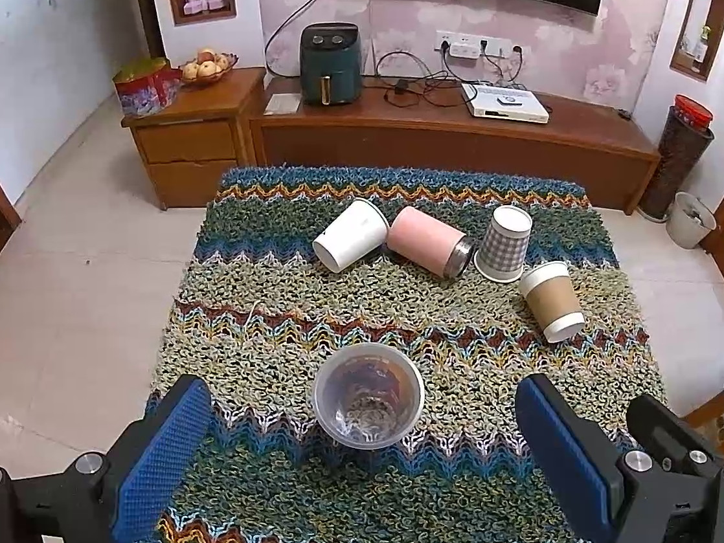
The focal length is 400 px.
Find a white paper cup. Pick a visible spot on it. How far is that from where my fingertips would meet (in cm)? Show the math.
Where the fingertips would meet: pixel (358, 371), depth ≈ 13.1 cm
White paper cup: pixel (351, 234), depth ≈ 50.4 cm
Forward = object depth − fingertip depth = 50.4 − 13.1 = 37.3 cm
Right of the fingertips ≈ -0.9 cm
Down from the fingertips ≈ -7.7 cm
Straight-line distance = √(forward² + right² + down²) = √(37.3² + (-0.9)² + (-7.7)²) = 38.1 cm
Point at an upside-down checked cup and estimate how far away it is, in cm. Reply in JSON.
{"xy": [504, 245], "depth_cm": 48.4}
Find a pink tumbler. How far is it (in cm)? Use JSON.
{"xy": [429, 242], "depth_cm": 49.7}
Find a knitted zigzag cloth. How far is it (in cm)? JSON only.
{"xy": [390, 516], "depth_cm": 33.7}
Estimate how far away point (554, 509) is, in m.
0.330
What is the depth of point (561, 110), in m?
1.514
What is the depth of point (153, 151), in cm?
135.6
